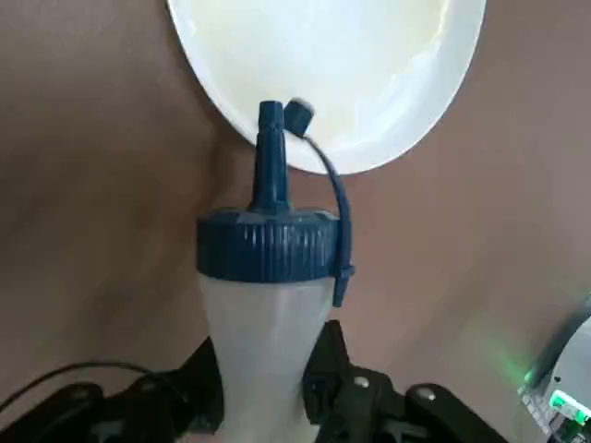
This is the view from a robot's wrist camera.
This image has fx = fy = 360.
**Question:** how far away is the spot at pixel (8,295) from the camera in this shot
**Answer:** 0.159 metres.

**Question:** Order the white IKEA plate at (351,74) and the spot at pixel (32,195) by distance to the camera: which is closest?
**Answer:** The spot at pixel (32,195) is closer to the camera.

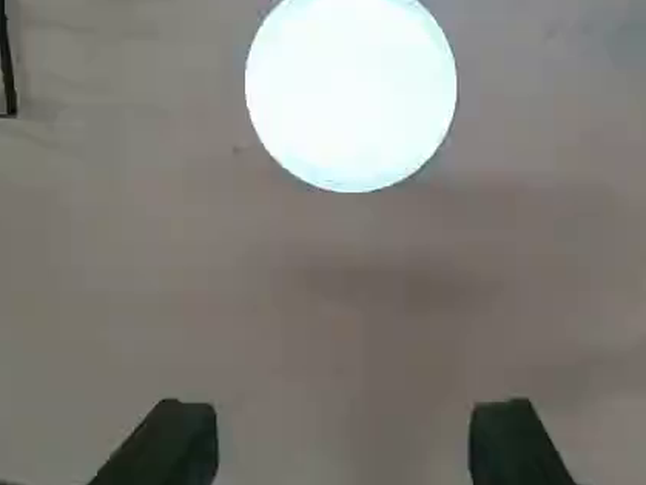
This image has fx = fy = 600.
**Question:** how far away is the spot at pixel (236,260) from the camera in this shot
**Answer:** 0.591 metres.

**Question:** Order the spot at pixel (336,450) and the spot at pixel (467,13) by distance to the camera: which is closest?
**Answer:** The spot at pixel (467,13) is closer to the camera.

